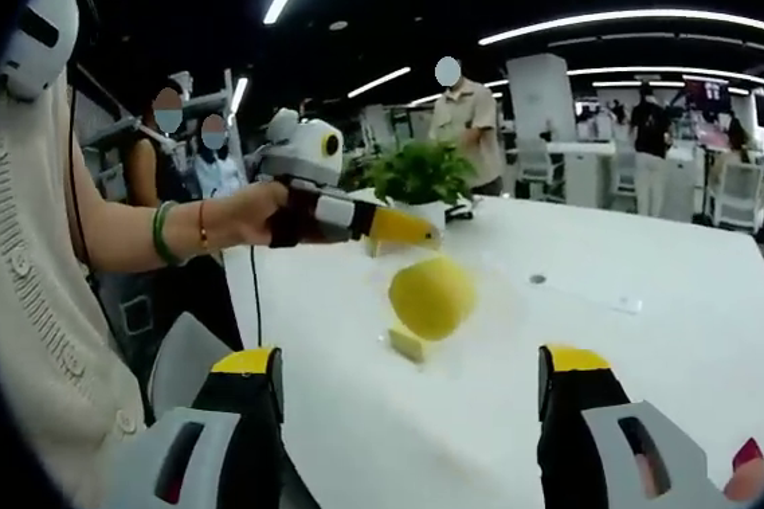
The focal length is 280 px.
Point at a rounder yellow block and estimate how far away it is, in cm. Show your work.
Location: (431, 294)
Endpoints: (406, 268), (460, 322)
Span in pixels = sqrt((460 - 406)^2 + (322 - 268)^2) = 76 px
True span: about 6.8 cm
Depth = focal length * true span / span in pixels = 280 * 6.8 / 76 = 25.1 cm
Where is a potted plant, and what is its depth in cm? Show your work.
Location: (423, 176)
Endpoints: (383, 156), (465, 197)
Span in pixels = sqrt((465 - 383)^2 + (197 - 156)^2) = 92 px
True span: about 30.3 cm
Depth = focal length * true span / span in pixels = 280 * 30.3 / 92 = 92.2 cm
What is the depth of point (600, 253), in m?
0.64
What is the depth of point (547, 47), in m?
4.39
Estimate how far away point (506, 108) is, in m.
5.41
